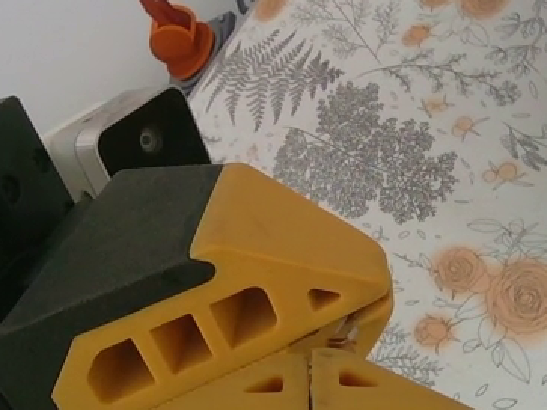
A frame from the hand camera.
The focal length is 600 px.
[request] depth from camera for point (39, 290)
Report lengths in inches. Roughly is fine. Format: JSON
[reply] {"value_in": 4}
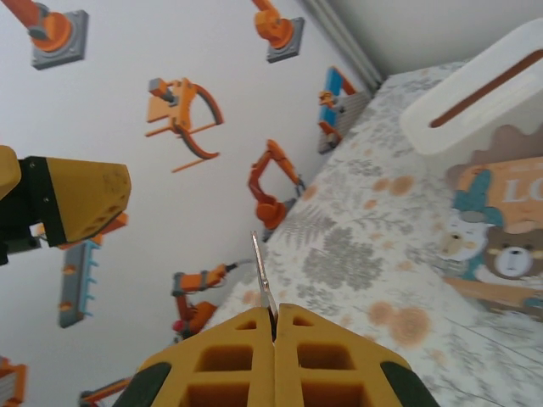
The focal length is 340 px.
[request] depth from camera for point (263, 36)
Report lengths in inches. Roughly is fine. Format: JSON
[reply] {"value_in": 27}
